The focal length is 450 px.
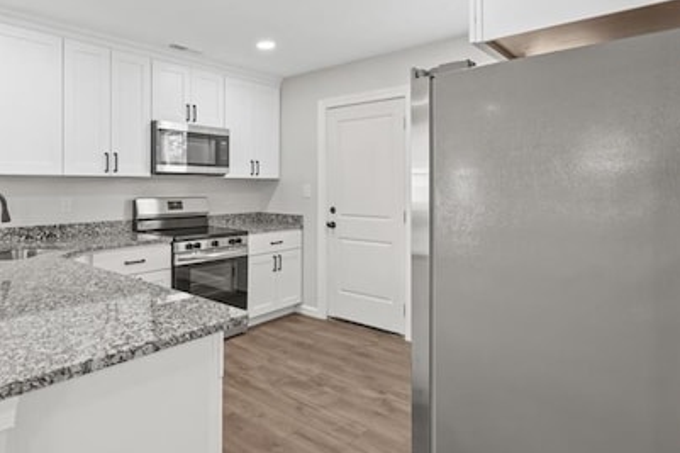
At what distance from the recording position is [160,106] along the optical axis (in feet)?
11.1

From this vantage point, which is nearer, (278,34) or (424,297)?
(424,297)

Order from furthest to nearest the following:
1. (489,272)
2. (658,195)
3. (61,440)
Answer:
1. (489,272)
2. (658,195)
3. (61,440)

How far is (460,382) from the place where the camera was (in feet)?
5.66

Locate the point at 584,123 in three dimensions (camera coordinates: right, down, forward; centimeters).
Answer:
(70, -31, 143)

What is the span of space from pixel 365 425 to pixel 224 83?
2968mm

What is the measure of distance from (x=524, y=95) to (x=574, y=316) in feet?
2.24

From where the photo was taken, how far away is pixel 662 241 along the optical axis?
136 cm

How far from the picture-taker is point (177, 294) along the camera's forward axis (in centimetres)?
139

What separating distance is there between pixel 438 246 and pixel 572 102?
628 millimetres

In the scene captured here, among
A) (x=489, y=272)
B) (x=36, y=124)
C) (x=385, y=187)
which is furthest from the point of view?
(x=385, y=187)

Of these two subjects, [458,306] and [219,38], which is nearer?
[458,306]

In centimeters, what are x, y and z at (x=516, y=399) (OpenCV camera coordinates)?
(54, 54, 162)

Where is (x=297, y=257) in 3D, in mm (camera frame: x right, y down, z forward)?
(-450, 284, 4494)

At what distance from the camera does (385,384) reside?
10.0ft

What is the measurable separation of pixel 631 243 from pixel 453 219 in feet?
1.64

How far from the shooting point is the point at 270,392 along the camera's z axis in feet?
9.27

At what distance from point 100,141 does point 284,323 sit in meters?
2.29

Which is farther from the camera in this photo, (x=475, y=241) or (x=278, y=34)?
(x=278, y=34)

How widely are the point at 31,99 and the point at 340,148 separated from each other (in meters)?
2.57

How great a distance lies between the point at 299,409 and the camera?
2645 millimetres

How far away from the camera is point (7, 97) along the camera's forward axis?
2501 millimetres

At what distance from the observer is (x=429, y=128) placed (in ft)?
5.66
